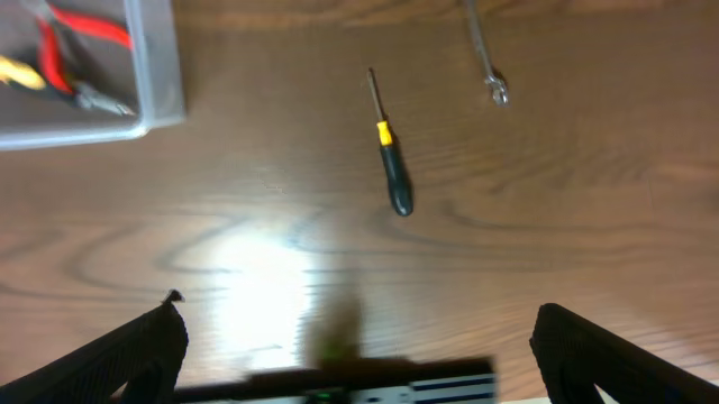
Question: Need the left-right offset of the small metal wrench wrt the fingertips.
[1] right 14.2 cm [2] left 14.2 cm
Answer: [1]

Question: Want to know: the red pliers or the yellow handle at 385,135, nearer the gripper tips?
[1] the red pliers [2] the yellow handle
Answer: [2]

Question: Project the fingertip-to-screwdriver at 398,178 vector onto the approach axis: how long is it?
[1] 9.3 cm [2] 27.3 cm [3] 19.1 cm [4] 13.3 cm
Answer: [2]

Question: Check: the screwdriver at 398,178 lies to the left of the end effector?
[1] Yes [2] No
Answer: [2]

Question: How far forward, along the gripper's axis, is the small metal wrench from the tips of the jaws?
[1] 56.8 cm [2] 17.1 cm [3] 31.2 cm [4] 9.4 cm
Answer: [3]

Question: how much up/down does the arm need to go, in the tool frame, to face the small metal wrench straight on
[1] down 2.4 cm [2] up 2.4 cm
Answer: [2]

